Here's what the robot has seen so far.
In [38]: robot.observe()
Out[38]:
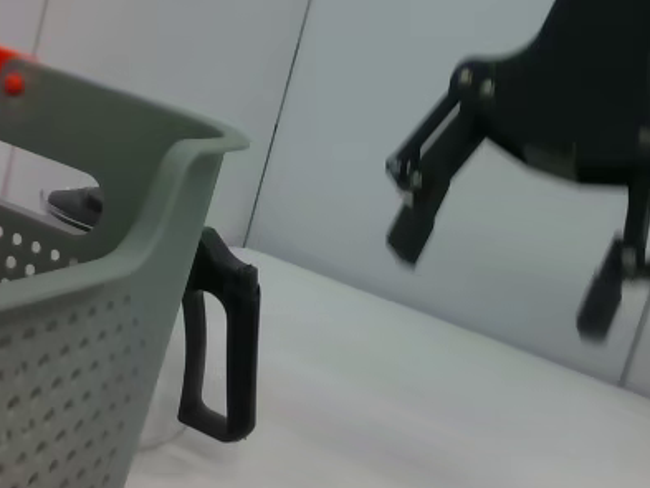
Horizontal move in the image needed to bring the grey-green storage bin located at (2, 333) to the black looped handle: right.
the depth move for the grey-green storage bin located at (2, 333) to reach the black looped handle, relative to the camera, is farther
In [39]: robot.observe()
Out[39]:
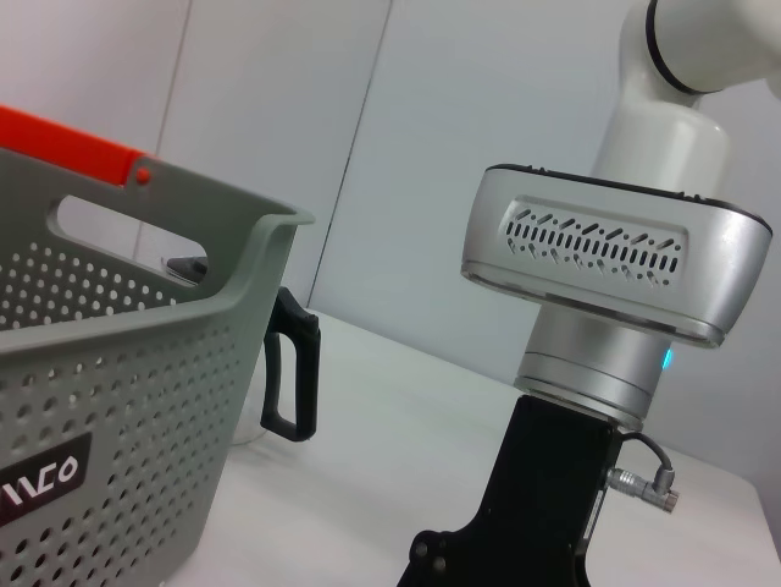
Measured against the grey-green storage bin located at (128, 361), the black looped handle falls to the right in the image.
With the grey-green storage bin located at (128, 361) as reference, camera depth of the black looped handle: farther.
